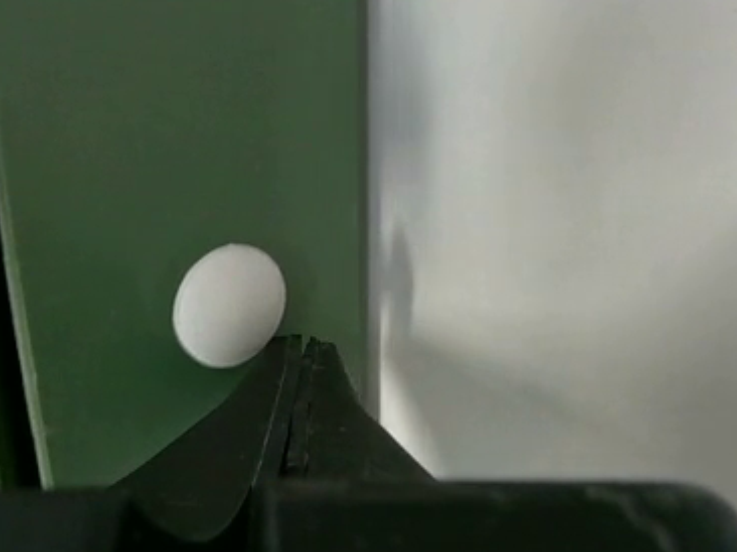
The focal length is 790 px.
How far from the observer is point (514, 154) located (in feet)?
0.44

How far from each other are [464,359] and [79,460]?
7.4 centimetres

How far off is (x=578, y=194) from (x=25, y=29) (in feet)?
0.29

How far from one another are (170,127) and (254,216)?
2.3 cm

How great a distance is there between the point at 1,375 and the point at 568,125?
11.1cm

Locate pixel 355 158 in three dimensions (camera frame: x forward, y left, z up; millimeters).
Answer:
(151, 3, 23)

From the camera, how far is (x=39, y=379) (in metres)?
0.13

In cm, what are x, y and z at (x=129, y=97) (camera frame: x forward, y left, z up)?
(12.4, 3.8, 2.9)

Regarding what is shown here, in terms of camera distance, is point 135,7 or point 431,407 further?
point 431,407

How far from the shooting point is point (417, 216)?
0.15 metres

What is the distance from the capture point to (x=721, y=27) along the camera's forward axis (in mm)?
105

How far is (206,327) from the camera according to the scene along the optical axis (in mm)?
139

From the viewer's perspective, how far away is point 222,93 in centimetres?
13.2

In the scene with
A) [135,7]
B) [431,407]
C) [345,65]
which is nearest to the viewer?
[135,7]

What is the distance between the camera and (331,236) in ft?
0.50

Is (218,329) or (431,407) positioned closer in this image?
(218,329)

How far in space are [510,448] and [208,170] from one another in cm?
7.6

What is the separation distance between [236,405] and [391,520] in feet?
0.25

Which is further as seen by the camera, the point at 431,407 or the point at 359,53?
the point at 431,407

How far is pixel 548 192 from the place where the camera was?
0.430ft

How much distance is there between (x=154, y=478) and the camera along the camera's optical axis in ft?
0.27

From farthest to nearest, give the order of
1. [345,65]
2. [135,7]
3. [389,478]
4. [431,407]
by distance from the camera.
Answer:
[431,407], [345,65], [135,7], [389,478]

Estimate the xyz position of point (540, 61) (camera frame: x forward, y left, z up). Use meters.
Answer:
(0.126, -0.027, 0.034)
